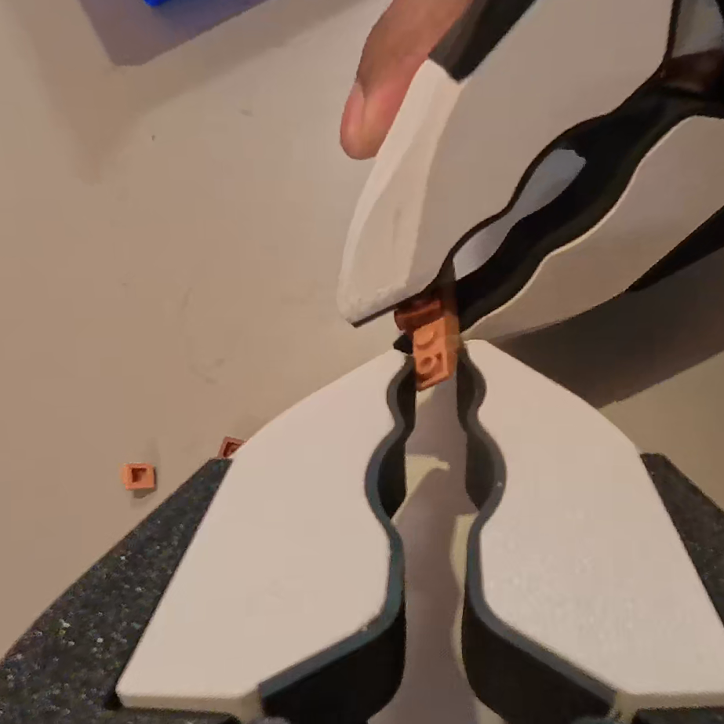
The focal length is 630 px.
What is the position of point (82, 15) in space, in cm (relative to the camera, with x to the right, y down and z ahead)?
(-11.6, -14.7, 29.9)

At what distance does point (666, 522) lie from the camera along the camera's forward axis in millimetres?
78

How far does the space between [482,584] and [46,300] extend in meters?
0.218

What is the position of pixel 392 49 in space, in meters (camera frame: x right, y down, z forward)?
(0.007, -0.060, 0.127)

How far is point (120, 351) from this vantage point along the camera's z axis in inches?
9.02

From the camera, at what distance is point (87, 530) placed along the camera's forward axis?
206 millimetres

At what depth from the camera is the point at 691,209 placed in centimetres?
13.4

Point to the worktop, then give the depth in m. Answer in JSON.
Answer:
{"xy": [91, 177], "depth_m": 0.262}

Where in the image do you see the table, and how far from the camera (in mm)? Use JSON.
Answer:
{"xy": [25, 153], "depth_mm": 274}

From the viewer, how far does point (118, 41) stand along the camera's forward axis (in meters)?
0.288

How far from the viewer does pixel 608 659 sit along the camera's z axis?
62 mm

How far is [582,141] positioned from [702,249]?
40mm

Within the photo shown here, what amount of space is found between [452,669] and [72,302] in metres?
0.180

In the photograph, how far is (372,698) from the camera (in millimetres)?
73

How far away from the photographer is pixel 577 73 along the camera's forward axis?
0.369 ft
